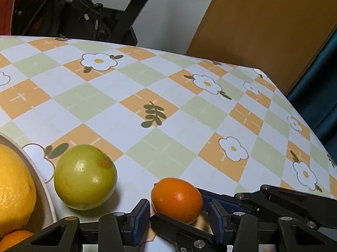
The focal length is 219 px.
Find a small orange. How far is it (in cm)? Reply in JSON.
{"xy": [176, 201], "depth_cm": 15.3}
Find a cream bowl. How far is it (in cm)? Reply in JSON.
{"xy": [37, 178], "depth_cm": 12.5}
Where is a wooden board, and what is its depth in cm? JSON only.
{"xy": [269, 14], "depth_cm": 42.4}
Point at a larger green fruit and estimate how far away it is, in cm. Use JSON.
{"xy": [84, 176], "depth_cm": 13.0}
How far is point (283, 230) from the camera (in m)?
0.081
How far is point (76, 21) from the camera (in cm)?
80.0
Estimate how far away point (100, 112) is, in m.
0.225
